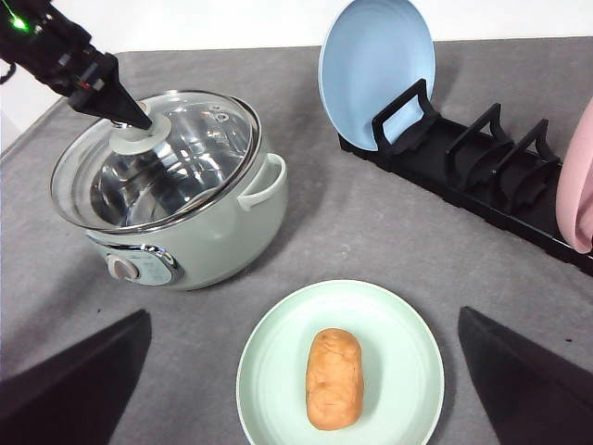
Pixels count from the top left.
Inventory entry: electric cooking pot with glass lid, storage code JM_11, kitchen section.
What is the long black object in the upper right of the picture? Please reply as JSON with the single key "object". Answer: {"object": "dish rack"}
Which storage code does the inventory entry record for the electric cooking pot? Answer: The recorded storage code is JM_11.
How far away does pixel 447,87 sit from the point where this was shot? Use centimetres. Round it. Answer: About 68 cm
is the black rack at pixel 462,166 behind the green plate at pixel 278,372 depth-wise
(Y/N) Answer: Y
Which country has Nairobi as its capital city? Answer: Kenya
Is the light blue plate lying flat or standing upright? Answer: The light blue plate is standing upright.
i need the depth for pixel 199,107
Use centimetres. Round it. Answer: About 55 cm
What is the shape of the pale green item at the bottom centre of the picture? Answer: Round and nearly flat
What is the Euclidean distance between pixel 416,224 and the green plate at pixel 278,372? Use centimetres. Round it. Answer: About 24 cm
